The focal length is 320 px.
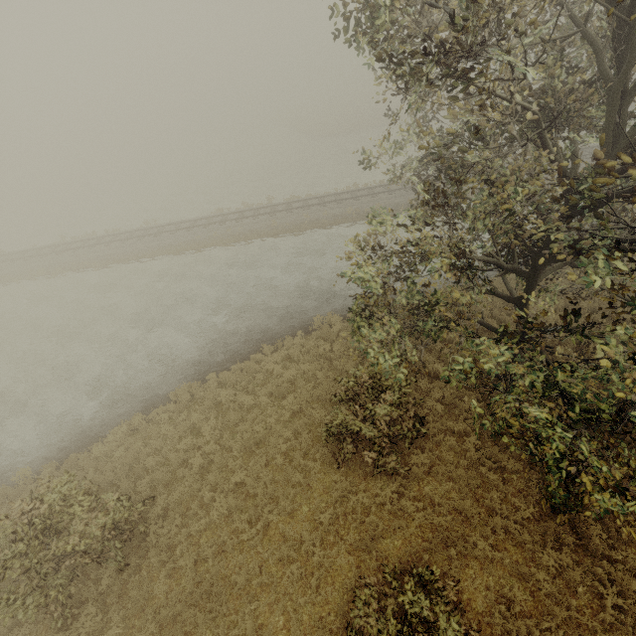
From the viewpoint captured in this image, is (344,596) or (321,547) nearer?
(344,596)

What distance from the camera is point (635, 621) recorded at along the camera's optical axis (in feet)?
22.5

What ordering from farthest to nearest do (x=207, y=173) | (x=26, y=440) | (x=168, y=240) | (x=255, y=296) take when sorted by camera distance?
(x=207, y=173) → (x=168, y=240) → (x=255, y=296) → (x=26, y=440)

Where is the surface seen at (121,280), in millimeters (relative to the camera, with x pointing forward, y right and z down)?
(23578, -14552, -2763)

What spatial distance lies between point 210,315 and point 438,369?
1258 centimetres

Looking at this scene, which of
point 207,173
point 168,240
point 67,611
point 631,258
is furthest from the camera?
point 207,173

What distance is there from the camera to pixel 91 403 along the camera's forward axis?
14.4 metres

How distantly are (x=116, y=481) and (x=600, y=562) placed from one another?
44.8ft

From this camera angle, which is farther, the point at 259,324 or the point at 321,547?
the point at 259,324

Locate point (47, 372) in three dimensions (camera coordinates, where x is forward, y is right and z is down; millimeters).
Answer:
(16750, -14264, 2853)

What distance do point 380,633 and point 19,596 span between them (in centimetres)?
792

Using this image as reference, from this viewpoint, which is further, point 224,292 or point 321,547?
point 224,292

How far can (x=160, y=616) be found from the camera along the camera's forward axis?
25.2ft

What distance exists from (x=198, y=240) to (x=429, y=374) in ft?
68.2

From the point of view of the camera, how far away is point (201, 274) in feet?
73.0

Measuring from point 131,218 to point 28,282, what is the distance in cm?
1239

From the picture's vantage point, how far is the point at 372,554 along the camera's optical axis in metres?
8.35

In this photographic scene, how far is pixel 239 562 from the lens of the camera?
8602 millimetres

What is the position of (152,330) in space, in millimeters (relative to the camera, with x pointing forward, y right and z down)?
(18078, -9406, 706)

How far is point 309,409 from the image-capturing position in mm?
11953

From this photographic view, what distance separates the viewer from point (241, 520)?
31.4ft

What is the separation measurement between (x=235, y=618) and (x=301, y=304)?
41.9 feet
